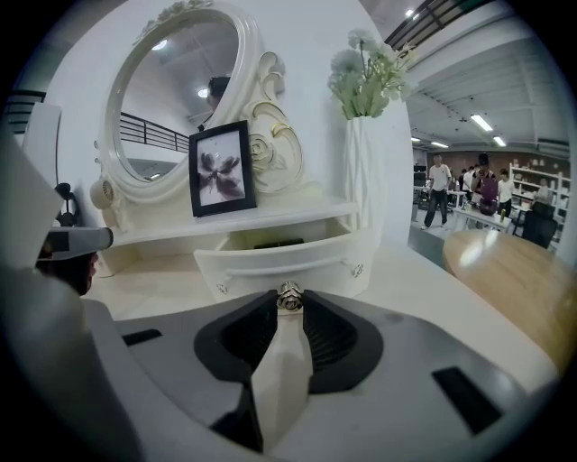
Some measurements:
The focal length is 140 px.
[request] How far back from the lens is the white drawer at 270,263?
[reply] 11.7 cm
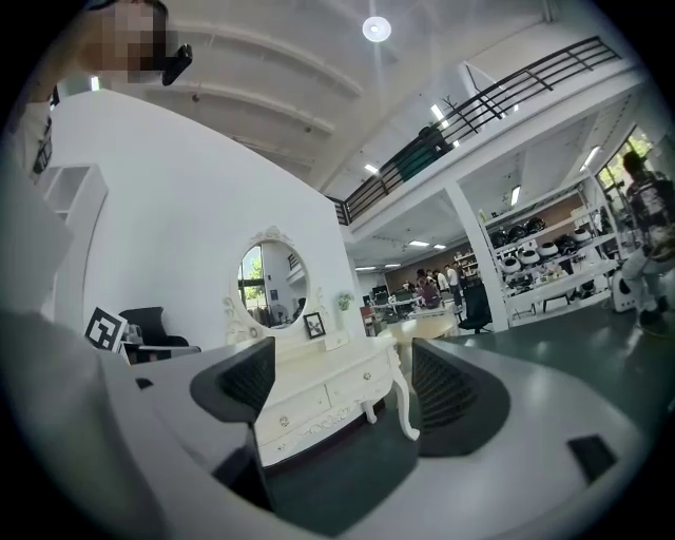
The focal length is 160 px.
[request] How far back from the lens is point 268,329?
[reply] 84.4 cm
